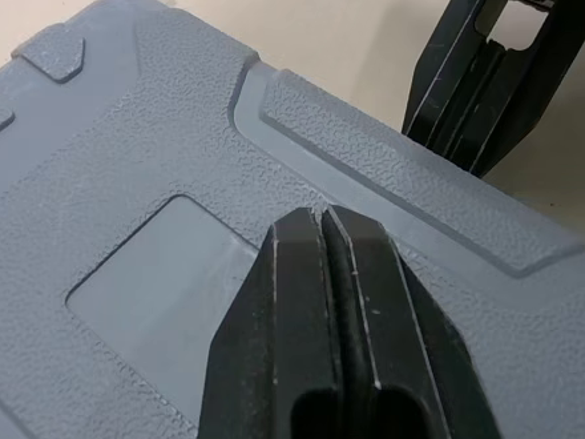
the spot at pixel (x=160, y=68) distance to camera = 12.3 cm
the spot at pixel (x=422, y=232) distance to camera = 10.7 cm
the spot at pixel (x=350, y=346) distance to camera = 6.3 cm
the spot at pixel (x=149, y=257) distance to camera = 10.4 cm
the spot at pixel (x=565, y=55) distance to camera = 12.5 cm
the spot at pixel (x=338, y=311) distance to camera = 6.8 cm
